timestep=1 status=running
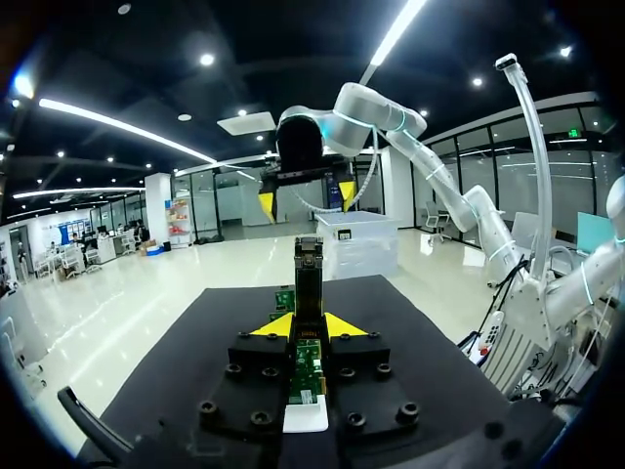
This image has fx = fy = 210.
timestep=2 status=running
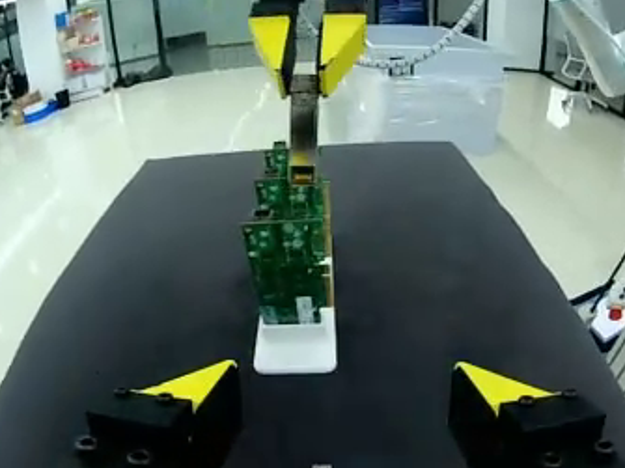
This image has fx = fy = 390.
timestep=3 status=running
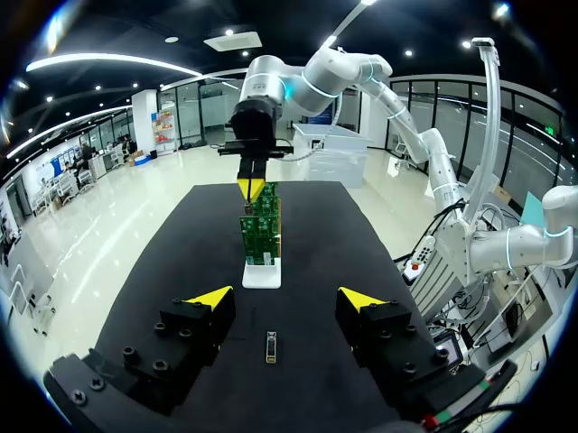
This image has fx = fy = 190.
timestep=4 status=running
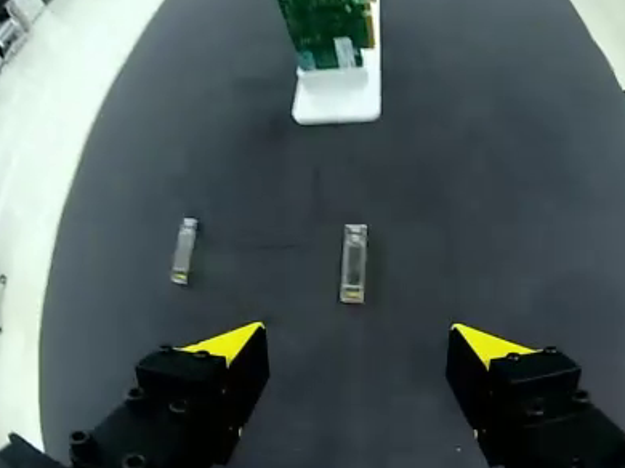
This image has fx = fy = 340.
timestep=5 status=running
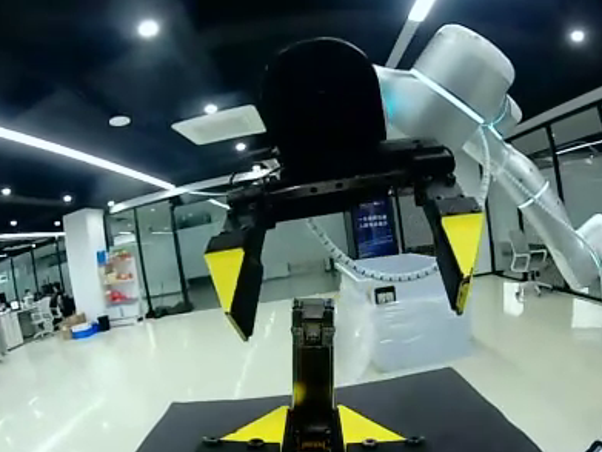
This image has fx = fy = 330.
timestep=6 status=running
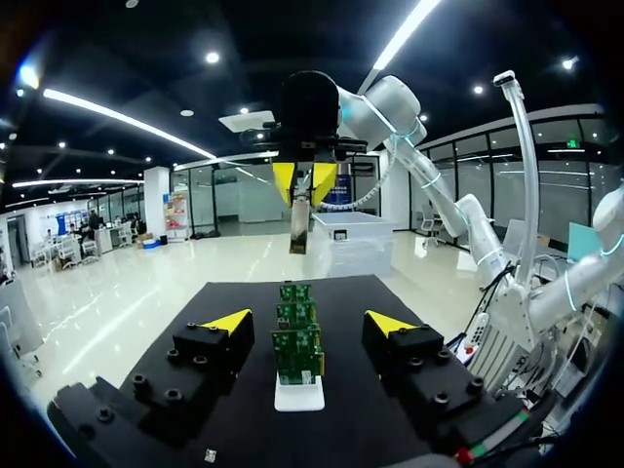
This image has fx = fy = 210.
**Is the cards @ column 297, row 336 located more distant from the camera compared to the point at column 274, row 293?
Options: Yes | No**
No

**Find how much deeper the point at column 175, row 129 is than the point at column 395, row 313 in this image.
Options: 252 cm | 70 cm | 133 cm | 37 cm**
252 cm

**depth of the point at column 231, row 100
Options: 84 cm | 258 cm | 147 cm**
258 cm

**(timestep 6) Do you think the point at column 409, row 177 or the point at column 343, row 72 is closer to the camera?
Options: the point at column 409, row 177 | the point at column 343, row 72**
the point at column 343, row 72

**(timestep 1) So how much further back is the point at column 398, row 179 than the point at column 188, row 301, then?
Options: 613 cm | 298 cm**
298 cm

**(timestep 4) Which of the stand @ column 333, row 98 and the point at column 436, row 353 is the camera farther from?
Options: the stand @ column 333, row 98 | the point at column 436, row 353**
the stand @ column 333, row 98

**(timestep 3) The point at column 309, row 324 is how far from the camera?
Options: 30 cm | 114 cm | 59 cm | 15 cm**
30 cm

